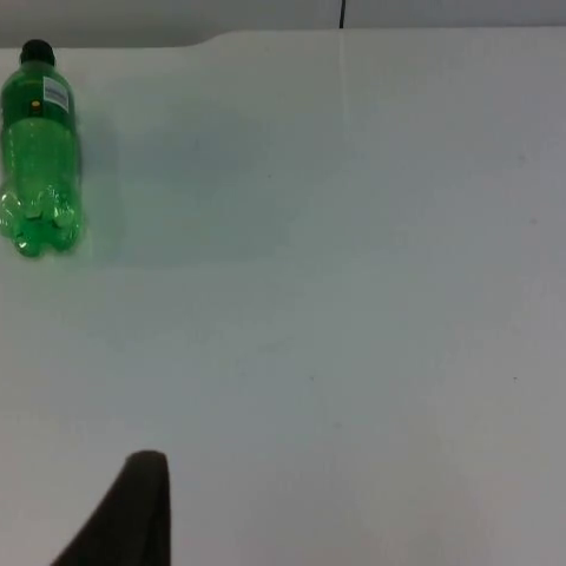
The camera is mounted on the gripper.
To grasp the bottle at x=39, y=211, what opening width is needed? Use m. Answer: 0.060 metres
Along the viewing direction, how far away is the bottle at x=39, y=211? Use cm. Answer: 51.4 centimetres
